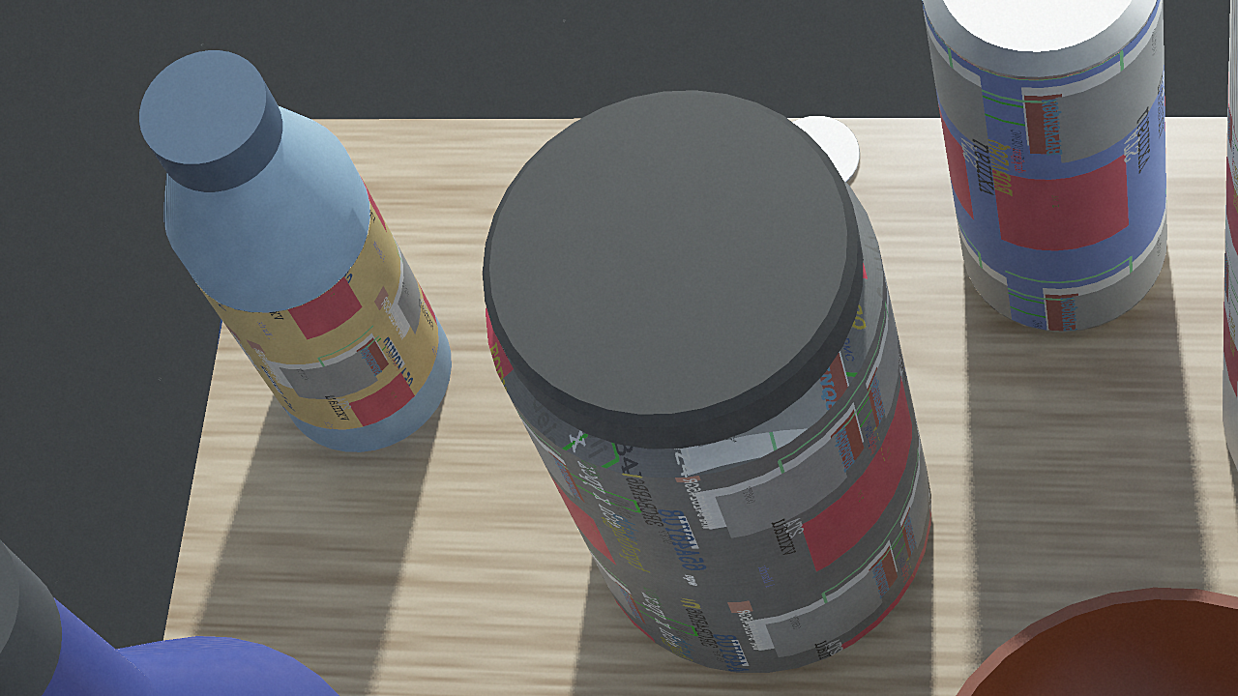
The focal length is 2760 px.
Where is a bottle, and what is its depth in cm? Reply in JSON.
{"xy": [294, 255], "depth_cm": 65.0}
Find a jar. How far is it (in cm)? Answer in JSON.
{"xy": [713, 376], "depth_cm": 56.3}
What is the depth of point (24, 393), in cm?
166.9
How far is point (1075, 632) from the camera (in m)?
0.651
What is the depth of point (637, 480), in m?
0.582
